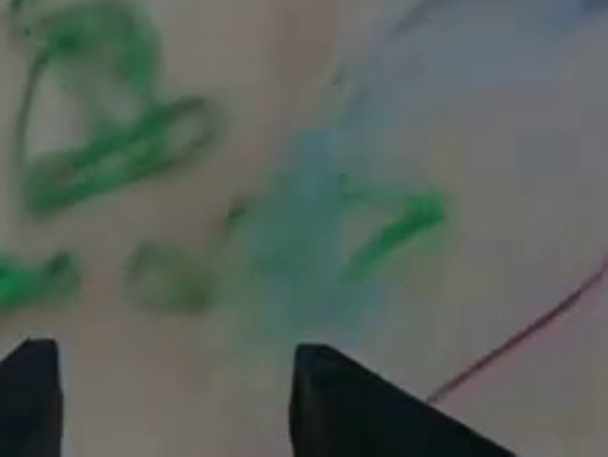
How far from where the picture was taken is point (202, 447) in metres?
0.303

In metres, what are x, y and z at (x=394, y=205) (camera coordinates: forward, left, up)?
(0.350, -0.031, 0.009)

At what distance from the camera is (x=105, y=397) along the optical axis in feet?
0.988

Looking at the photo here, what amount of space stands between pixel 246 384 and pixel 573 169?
0.153 metres

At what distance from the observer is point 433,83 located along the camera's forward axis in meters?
0.373

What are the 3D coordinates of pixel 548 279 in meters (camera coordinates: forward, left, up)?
(0.353, -0.085, -0.019)

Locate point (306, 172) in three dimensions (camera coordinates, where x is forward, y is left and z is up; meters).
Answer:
(0.348, 0.001, 0.021)

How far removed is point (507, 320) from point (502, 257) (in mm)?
24

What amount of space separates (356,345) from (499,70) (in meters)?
0.130

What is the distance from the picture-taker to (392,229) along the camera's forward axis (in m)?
0.346

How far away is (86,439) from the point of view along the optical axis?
29.5cm

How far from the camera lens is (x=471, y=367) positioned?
0.334 meters

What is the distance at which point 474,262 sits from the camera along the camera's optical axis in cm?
34.9

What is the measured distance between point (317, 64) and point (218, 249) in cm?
8.8

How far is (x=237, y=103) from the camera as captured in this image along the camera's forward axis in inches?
13.87

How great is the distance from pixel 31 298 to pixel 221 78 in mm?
116

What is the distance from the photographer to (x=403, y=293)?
1.110ft
